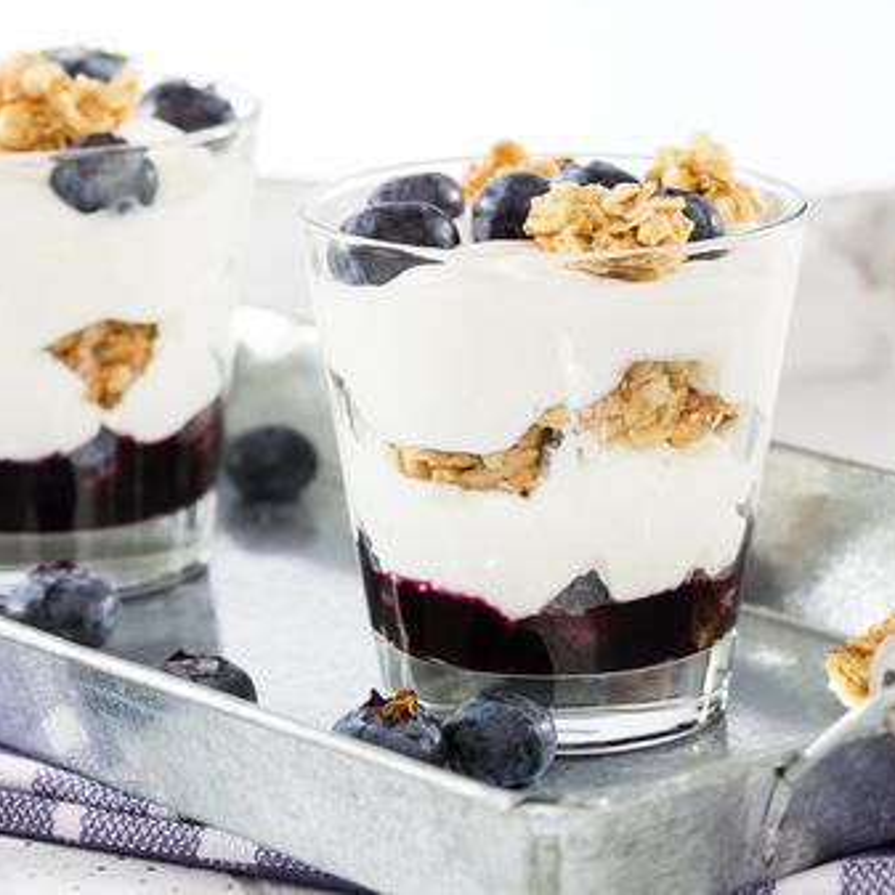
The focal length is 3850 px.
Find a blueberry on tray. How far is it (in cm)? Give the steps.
Pixel: (65, 604)
Endpoints: (11, 590), (115, 617)
Size in the image = sqrt((115 - 11)**2 + (617 - 590)**2) = 107 px
Actual size ~ 1.8 cm
Distance = focal length * actual size / size in the image = 3850 * 1.8 / 107 = 64.8 cm
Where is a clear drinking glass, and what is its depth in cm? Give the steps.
Pixel: (559, 455)
Endpoints: (463, 163), (606, 747)
Size in the image = sqrt((606 - 463)**2 + (747 - 163)**2) = 601 px
Actual size ~ 8.9 cm
Distance = focal length * actual size / size in the image = 3850 * 8.9 / 601 = 57.0 cm
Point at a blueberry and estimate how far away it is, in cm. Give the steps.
Pixel: (394, 232)
Endpoints: (333, 264), (450, 219)
Size in the image = sqrt((450 - 333)**2 + (264 - 219)**2) = 125 px
Actual size ~ 1.8 cm
Distance = focal length * actual size / size in the image = 3850 * 1.8 / 125 = 55.4 cm
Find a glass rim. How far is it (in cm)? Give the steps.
Pixel: (500, 248)
Endpoints: (298, 211), (803, 216)
Size in the image = sqrt((803 - 298)**2 + (216 - 211)**2) = 505 px
Actual size ~ 7.5 cm
Distance = focal length * actual size / size in the image = 3850 * 7.5 / 505 = 57.2 cm
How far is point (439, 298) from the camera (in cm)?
55.7
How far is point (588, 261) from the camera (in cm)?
54.6
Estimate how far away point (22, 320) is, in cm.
64.6
